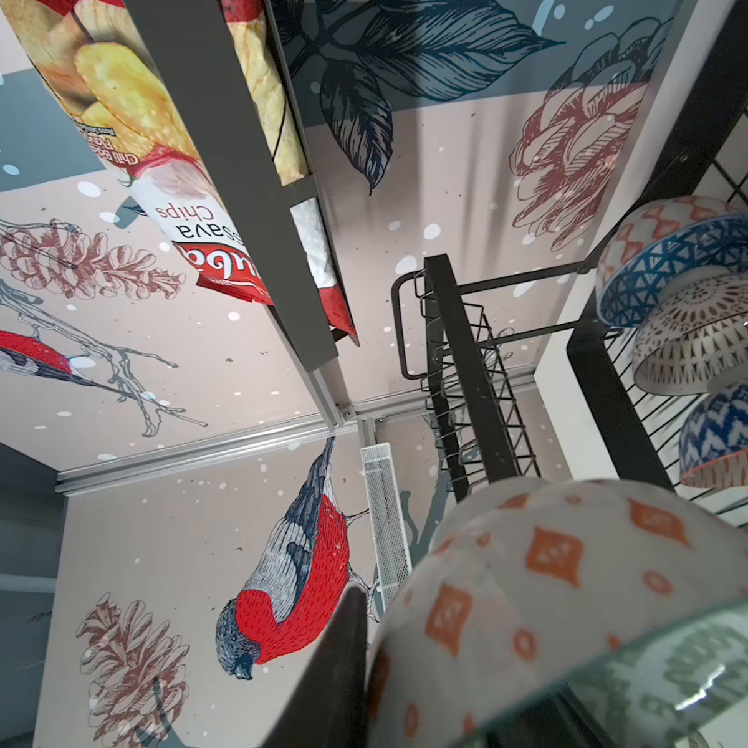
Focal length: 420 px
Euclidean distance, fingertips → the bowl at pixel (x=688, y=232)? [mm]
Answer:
285 mm
